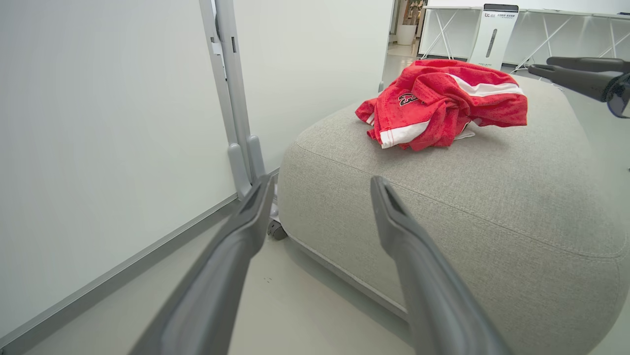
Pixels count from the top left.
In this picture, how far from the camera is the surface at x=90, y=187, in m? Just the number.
0.418
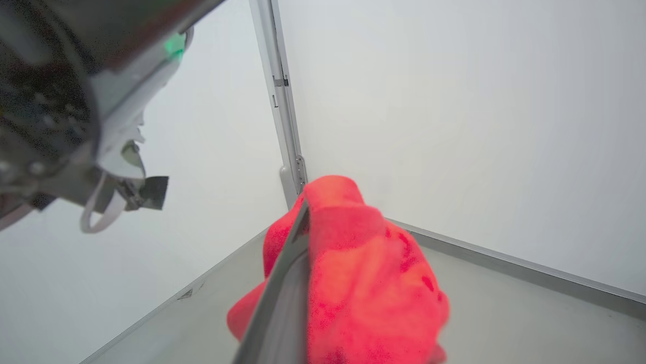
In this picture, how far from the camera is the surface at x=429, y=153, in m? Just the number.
0.626
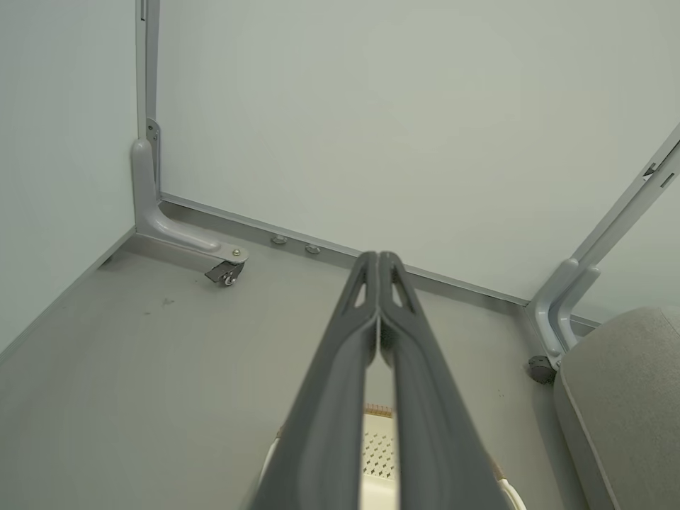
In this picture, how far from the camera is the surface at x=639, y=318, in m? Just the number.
0.526
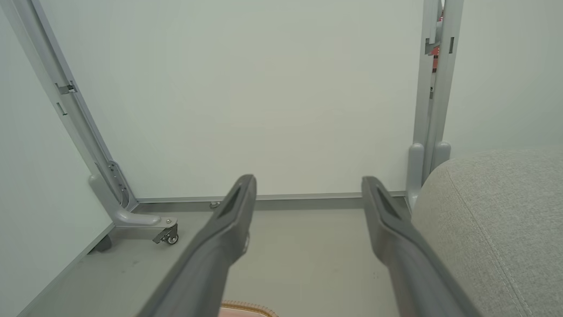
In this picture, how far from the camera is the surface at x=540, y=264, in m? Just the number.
0.223
